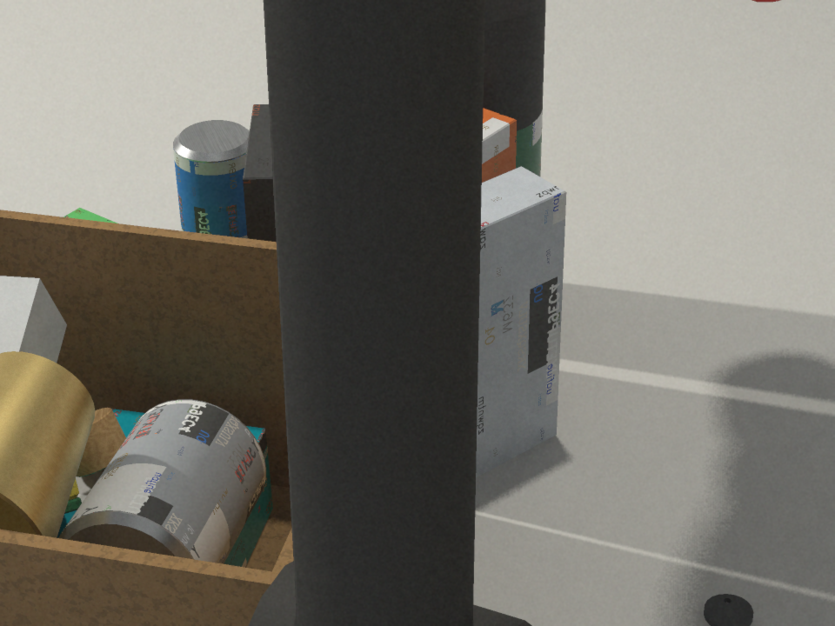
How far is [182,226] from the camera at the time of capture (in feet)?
3.781

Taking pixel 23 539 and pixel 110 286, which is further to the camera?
pixel 110 286

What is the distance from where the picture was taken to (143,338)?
0.998m

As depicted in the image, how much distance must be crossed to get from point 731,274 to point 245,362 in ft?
1.319

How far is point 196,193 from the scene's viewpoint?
1.122 m

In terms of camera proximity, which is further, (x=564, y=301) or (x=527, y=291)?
(x=564, y=301)

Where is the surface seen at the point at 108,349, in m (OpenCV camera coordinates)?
(-0.179, 0.021, 1.009)

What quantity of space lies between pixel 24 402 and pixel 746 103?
0.820 meters

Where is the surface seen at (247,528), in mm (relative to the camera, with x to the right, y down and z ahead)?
(-95, 120, 972)

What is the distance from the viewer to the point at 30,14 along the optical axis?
1.610m

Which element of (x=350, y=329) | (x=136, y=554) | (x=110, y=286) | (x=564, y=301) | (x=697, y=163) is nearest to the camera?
(x=350, y=329)

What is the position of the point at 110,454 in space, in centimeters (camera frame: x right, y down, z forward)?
(-16.5, 7.6, 93.5)

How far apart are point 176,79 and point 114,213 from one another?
0.225 m

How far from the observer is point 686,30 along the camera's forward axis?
156.3cm

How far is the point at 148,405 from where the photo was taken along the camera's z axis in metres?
1.026

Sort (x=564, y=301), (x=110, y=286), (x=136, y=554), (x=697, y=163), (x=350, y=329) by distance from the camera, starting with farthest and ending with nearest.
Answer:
(x=697, y=163), (x=564, y=301), (x=110, y=286), (x=136, y=554), (x=350, y=329)

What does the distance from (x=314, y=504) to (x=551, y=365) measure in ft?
1.568

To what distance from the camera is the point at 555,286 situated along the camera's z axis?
1.012m

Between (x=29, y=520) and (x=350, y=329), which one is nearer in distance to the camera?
(x=350, y=329)

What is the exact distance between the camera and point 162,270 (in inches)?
38.11

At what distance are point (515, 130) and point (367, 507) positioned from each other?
1.627 ft

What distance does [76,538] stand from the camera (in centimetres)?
80.6

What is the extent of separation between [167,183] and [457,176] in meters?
0.855
